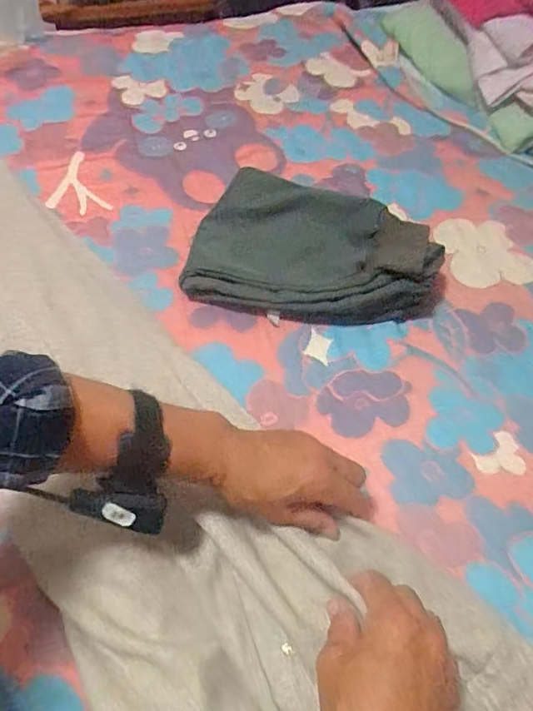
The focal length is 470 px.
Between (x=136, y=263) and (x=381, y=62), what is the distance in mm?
632

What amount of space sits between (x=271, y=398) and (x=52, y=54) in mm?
776

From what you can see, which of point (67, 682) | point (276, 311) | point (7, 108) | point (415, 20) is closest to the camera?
point (67, 682)

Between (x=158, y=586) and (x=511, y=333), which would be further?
(x=511, y=333)

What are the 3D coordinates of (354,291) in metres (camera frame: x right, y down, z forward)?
(0.104, -0.075, 0.557)

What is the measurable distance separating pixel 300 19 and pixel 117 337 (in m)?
0.84

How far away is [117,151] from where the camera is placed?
747 mm

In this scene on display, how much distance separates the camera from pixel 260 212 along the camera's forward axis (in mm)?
632

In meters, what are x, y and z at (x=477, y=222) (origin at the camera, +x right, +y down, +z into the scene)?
(0.310, -0.195, 0.692)

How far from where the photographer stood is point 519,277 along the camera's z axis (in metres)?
0.64

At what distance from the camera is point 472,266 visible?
64.7 centimetres

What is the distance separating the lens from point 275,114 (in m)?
0.82

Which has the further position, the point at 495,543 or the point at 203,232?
the point at 203,232

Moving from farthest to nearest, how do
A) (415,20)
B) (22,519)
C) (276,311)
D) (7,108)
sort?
(415,20) → (7,108) → (276,311) → (22,519)

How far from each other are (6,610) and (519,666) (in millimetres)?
429

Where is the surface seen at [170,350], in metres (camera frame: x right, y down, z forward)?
(-0.107, -0.005, 0.523)

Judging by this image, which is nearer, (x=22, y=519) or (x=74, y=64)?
(x=22, y=519)

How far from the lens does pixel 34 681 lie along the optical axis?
38.0cm

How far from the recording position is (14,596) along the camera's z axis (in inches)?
16.15

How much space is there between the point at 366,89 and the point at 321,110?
3.95 inches

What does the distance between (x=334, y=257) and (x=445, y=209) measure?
241 mm

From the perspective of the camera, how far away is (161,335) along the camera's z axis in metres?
0.56

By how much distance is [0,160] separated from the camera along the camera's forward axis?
2.331 feet
